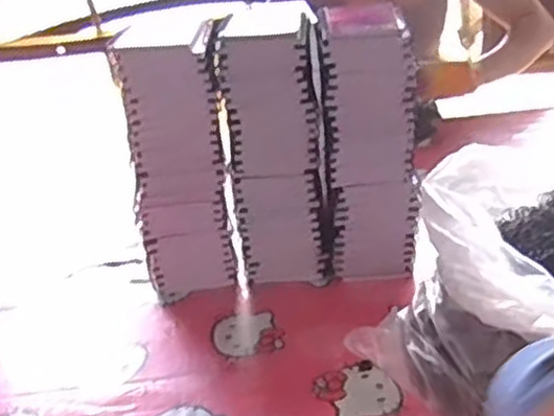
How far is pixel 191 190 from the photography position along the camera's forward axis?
856 millimetres

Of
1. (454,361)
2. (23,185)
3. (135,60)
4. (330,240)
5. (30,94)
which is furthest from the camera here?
(30,94)

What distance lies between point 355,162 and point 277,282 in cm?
16.8

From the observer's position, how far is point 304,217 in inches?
34.31

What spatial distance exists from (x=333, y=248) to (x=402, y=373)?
8.00 inches

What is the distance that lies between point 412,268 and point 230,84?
0.29m

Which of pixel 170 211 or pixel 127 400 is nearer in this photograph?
pixel 127 400

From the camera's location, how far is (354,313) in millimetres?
819

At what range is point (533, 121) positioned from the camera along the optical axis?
1.32m

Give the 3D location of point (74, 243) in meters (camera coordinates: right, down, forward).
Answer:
(-0.265, 0.048, 1.048)

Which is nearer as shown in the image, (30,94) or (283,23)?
(283,23)

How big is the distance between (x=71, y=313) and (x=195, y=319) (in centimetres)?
14.8

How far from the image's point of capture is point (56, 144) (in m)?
1.41

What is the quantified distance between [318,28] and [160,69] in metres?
0.17

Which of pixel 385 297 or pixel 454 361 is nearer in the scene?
pixel 454 361

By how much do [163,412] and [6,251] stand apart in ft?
1.51

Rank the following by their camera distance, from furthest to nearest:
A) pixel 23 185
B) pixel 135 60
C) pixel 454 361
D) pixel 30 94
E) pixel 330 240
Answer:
pixel 30 94
pixel 23 185
pixel 330 240
pixel 135 60
pixel 454 361

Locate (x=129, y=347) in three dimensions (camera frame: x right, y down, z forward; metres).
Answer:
(-0.152, 0.145, 0.807)

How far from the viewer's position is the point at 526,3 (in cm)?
149.5

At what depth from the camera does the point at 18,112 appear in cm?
160.8

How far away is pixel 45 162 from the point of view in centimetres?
134.2

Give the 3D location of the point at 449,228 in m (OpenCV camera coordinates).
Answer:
(0.147, 0.017, 0.643)

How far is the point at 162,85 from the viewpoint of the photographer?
2.638 ft
